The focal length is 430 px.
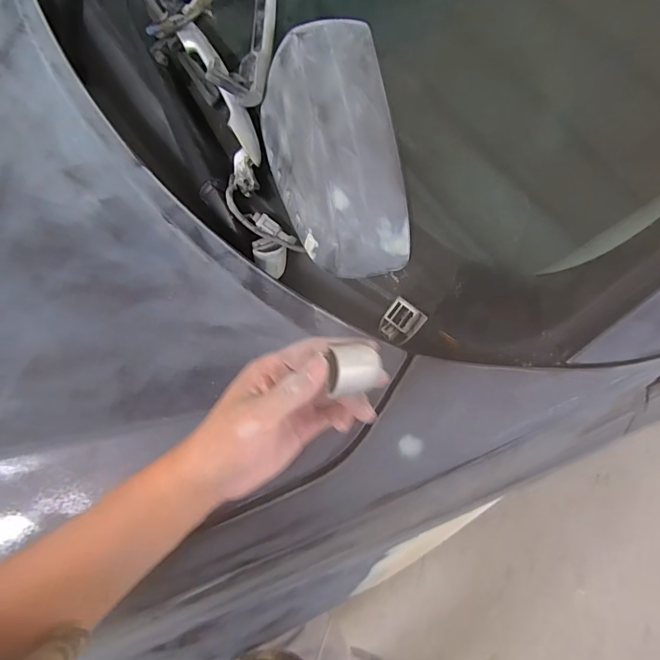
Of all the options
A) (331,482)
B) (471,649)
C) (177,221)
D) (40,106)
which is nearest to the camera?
(331,482)

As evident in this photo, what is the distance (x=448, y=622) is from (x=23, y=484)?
127.2 cm

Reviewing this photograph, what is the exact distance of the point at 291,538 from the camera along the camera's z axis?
374 mm

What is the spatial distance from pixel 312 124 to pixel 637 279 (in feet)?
1.030

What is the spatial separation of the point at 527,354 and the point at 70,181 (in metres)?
0.496

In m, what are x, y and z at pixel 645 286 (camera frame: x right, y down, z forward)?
(0.267, -0.037, 0.368)

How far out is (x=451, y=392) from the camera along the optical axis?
374mm

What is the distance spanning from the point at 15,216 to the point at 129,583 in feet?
1.259

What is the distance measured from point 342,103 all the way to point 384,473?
1.076 ft

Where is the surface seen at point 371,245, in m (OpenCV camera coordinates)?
(0.038, -0.079, 0.406)

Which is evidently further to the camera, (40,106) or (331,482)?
(40,106)

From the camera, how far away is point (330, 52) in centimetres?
40.2

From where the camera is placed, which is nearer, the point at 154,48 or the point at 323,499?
the point at 323,499

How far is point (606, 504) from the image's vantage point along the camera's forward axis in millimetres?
1327

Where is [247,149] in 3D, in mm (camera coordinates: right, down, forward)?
(-86, -190, 456)

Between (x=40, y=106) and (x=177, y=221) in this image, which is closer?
(x=177, y=221)

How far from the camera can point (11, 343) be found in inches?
16.25

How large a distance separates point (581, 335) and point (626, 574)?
4.312 ft

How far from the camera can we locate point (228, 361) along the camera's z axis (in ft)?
1.286

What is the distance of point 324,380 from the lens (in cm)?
28.3

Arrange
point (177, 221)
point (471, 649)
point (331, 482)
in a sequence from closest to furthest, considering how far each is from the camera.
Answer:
point (331, 482) → point (177, 221) → point (471, 649)

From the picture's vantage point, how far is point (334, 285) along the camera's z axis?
472mm

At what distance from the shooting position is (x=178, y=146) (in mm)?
486
